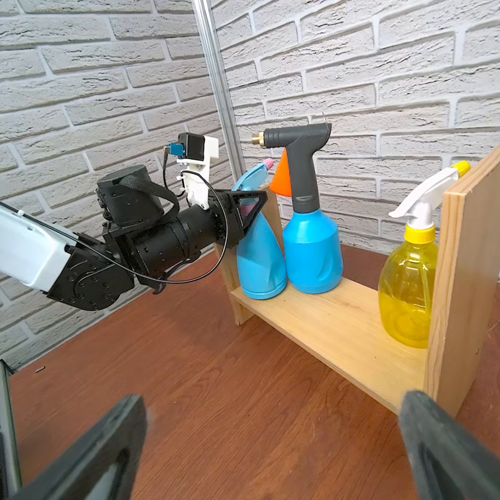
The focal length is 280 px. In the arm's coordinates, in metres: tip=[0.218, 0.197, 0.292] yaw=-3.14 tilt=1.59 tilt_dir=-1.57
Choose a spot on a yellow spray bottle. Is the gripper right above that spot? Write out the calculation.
Yellow spray bottle: pixel (407, 297)
Where the gripper would land: below the image
Offset right in the image ≈ 0.131 m
Offset up in the image ≈ 0.219 m
Image right, in the arm's axes = (cos(yaw), sin(yaw)) = (cos(-3.14), sin(-3.14)) = (-1.000, -0.002)
Image up, in the arm's axes = (-sin(yaw), cos(yaw)) = (0.002, -1.000)
Move = offset right × image right + offset up × image up = 0.131 × (-1.000, -0.002) + 0.219 × (0.002, -1.000) = (-0.131, -0.219) m
New position = tip + move = (0.218, 0.197) + (-0.131, -0.219) = (0.087, -0.022) m
Distance to move = √((-0.131)² + (-0.219)²) = 0.255 m
Lined up (within 0.02 m)? 0.255 ≥ 0.02, so no
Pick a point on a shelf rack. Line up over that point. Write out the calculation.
Shelf rack: pixel (346, 332)
Where the gripper would land: below the image
Offset right in the image ≈ 0.058 m
Offset up in the image ≈ 0.250 m
Image right, in the arm's axes = (cos(yaw), sin(yaw)) = (cos(-3.14), sin(-3.14)) = (-1.000, -0.002)
Image up, in the arm's axes = (-sin(yaw), cos(yaw)) = (0.002, -1.000)
Move = offset right × image right + offset up × image up = 0.058 × (-1.000, -0.002) + 0.250 × (0.002, -1.000) = (-0.058, -0.250) m
New position = tip + move = (0.218, 0.197) + (-0.058, -0.250) = (0.160, -0.053) m
Distance to move = √((-0.058)² + (-0.250)²) = 0.257 m
Lined up before the move (within 0.02 m)? 0.257 ≥ 0.02, so no
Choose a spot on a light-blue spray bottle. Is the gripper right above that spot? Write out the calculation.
Light-blue spray bottle: pixel (260, 262)
Where the gripper would land: below the image
Offset right in the image ≈ -0.054 m
Offset up in the image ≈ 0.342 m
Image right, in the arm's axes = (cos(yaw), sin(yaw)) = (cos(-3.14), sin(-3.14)) = (-1.000, -0.002)
Image up, in the arm's axes = (-sin(yaw), cos(yaw)) = (0.002, -1.000)
Move = offset right × image right + offset up × image up = -0.054 × (-1.000, -0.002) + 0.342 × (0.002, -1.000) = (0.055, -0.342) m
New position = tip + move = (0.218, 0.197) + (0.055, -0.342) = (0.273, -0.145) m
Distance to move = √(0.055² + (-0.342)²) = 0.346 m
Lined up (within 0.02 m)? 0.346 ≥ 0.02, so no
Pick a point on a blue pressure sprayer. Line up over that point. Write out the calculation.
Blue pressure sprayer: pixel (312, 253)
Where the gripper would land: below the image
Offset right in the image ≈ 0.032 m
Offset up in the image ≈ 0.329 m
Image right, in the arm's axes = (cos(yaw), sin(yaw)) = (cos(-3.14), sin(-3.14)) = (-1.000, -0.002)
Image up, in the arm's axes = (-sin(yaw), cos(yaw)) = (0.002, -1.000)
Move = offset right × image right + offset up × image up = 0.032 × (-1.000, -0.002) + 0.329 × (0.002, -1.000) = (-0.031, -0.329) m
New position = tip + move = (0.218, 0.197) + (-0.031, -0.329) = (0.187, -0.132) m
Distance to move = √((-0.031)² + (-0.329)²) = 0.330 m
Lined up before the move (within 0.02 m)? 0.330 ≥ 0.02, so no
